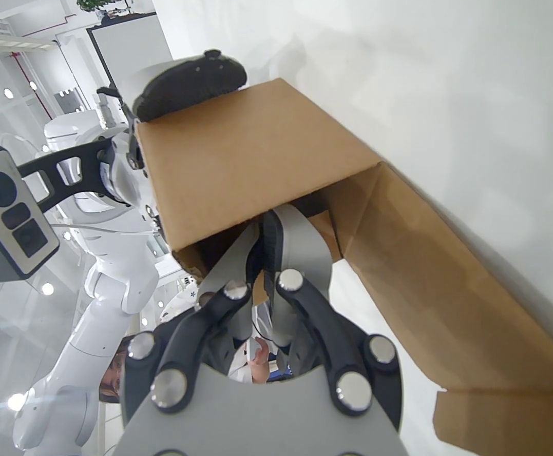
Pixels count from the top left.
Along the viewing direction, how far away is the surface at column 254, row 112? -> 4.5 in
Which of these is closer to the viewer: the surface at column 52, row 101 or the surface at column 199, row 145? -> the surface at column 199, row 145
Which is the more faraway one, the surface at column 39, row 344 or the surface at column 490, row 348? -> the surface at column 39, row 344
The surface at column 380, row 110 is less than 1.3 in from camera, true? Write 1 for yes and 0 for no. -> 0
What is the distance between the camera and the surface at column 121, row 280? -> 16.4 in
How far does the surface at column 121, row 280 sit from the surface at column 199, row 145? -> 16.1 in
